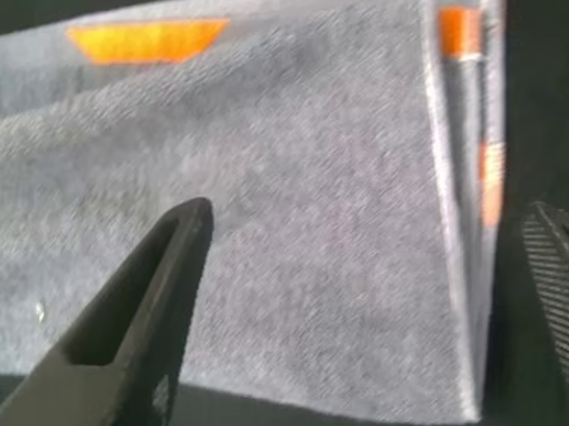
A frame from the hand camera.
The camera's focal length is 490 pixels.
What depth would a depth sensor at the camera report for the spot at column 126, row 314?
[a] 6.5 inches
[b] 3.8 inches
[b] 3.8 inches
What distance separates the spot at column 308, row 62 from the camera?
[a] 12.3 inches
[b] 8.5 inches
[b] 8.5 inches
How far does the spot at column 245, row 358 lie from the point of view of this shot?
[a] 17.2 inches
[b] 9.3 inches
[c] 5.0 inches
[b] 9.3 inches
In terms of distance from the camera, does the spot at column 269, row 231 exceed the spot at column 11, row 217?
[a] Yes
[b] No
[b] No
